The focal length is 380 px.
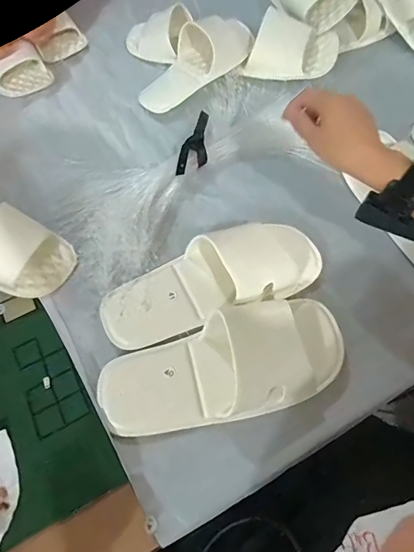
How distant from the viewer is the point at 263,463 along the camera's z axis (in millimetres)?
389

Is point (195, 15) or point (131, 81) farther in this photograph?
point (195, 15)

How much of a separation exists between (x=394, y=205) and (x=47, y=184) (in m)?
0.486

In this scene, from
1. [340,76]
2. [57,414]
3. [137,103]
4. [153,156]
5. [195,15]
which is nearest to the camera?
[57,414]

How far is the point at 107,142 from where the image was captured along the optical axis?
0.617m

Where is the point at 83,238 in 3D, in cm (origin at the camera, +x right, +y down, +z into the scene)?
(-16.6, -5.0, 50.8)

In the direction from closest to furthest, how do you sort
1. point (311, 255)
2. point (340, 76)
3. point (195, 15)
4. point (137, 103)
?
point (311, 255) < point (137, 103) < point (340, 76) < point (195, 15)

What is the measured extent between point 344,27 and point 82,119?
0.535 m

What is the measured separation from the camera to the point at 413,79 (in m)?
0.721

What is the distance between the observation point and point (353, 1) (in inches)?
26.78

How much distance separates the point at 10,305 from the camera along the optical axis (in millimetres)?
481

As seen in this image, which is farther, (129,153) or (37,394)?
(129,153)

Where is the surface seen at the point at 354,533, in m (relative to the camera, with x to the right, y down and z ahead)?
(0.115, 0.202, 0.296)

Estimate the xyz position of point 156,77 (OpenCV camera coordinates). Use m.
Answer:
(-0.090, -0.354, 0.677)

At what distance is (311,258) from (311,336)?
10.3 centimetres

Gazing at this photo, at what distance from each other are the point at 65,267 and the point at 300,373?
32.2cm

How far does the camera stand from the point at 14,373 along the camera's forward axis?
440 mm

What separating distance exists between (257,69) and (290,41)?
6.8 centimetres

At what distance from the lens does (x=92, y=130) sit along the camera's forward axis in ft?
2.077

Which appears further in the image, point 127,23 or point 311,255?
point 127,23

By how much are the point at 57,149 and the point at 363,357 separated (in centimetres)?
55.4

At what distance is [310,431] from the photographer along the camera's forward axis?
0.414 m

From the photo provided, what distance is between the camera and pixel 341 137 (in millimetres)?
391
